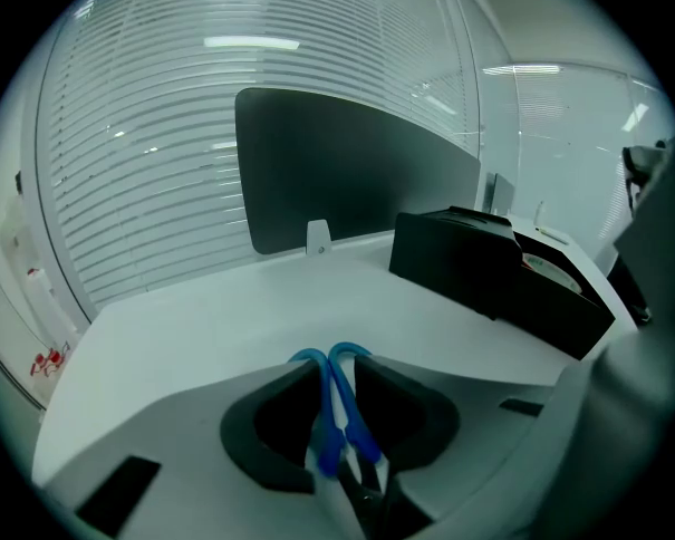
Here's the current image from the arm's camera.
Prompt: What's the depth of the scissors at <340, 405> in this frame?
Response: The depth is 0.097 metres.

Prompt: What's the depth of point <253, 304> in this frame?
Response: The depth is 0.161 metres.

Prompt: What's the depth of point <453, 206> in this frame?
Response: The depth is 0.304 metres.

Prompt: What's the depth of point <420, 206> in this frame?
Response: The depth is 0.362 metres.

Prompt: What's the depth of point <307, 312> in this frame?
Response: The depth is 0.152 metres.

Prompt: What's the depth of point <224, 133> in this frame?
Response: The depth is 0.154 metres.

